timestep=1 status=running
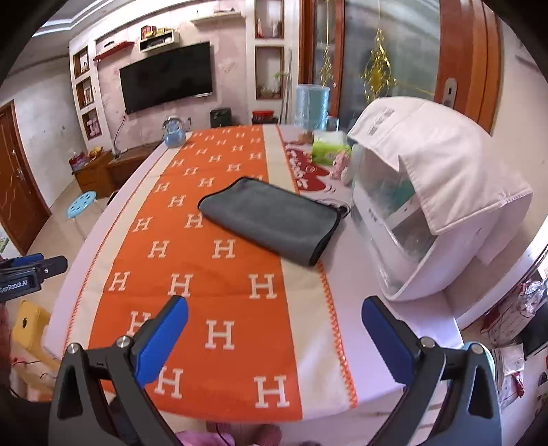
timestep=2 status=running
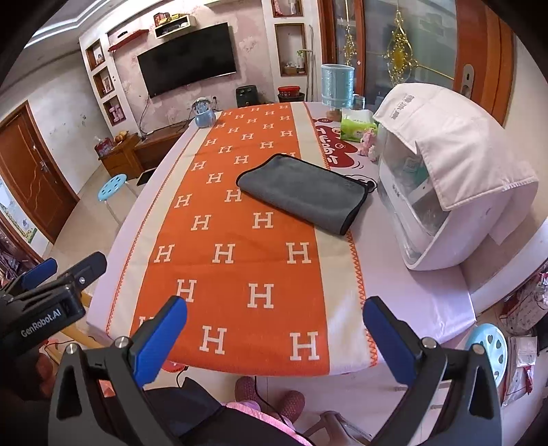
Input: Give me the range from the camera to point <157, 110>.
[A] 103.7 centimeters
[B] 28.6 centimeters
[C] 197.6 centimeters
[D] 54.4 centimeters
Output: C
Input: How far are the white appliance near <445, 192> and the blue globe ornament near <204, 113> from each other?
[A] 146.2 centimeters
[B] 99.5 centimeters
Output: B
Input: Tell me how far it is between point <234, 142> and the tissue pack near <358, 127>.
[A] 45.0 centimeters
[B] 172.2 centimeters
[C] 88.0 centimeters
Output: A
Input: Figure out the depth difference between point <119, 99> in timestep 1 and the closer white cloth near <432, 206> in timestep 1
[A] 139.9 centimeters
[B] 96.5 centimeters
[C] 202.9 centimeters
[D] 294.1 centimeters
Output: A
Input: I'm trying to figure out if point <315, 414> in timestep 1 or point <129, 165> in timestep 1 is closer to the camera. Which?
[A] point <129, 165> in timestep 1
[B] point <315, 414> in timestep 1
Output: B
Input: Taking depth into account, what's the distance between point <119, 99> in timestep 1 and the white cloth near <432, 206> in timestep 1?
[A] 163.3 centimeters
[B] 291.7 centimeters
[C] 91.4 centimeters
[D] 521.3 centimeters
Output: B
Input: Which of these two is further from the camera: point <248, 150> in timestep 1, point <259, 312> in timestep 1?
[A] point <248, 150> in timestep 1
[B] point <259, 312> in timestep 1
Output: A
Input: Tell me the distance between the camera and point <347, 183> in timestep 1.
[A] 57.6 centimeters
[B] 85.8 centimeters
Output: A
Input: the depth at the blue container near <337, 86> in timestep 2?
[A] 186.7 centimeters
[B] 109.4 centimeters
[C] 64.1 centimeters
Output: C
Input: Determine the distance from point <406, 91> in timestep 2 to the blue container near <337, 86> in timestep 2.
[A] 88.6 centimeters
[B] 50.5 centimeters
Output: B
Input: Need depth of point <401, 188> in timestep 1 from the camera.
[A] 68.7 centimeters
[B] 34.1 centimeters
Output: B
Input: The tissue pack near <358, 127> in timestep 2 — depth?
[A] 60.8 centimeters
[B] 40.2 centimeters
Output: A
